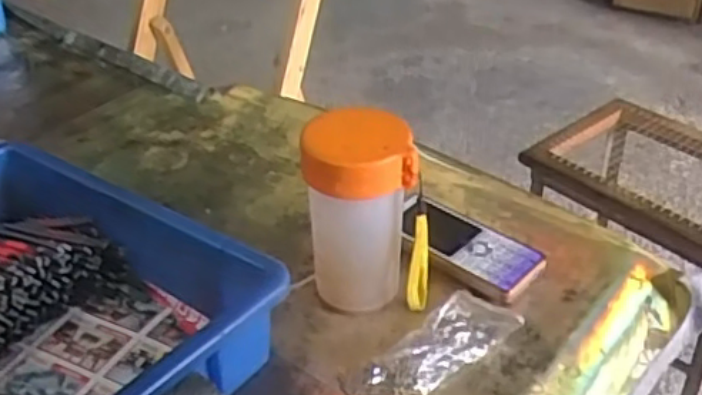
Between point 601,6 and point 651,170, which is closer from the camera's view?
point 651,170

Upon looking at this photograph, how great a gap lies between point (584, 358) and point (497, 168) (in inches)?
45.21

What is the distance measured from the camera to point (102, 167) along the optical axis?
696 millimetres

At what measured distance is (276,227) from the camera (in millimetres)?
643

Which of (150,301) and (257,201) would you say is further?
(257,201)

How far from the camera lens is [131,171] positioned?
27.70 inches

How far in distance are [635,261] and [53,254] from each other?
41.9cm

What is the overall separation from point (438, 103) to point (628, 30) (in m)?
0.685

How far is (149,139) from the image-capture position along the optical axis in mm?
754

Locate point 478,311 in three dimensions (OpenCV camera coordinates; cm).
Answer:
(8.8, 7.8, 55.0)

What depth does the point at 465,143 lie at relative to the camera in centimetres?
176.3

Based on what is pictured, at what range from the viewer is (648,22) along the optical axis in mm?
2257

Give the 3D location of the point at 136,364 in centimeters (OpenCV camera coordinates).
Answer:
(-13.9, 10.8, 51.7)

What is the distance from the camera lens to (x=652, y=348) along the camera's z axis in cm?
55.9

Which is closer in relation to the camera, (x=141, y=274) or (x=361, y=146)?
(x=361, y=146)

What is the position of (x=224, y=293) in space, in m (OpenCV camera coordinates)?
(-0.083, 0.063, 0.524)

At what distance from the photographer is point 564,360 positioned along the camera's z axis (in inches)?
20.58

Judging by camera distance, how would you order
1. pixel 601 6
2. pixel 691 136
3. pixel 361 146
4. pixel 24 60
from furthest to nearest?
pixel 601 6
pixel 691 136
pixel 24 60
pixel 361 146

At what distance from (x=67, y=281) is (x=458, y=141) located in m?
1.309

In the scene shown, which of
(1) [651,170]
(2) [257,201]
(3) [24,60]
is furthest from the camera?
(1) [651,170]

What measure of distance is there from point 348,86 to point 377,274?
4.871 ft

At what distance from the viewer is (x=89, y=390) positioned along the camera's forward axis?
0.499 meters

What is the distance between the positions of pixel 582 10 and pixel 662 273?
6.302ft
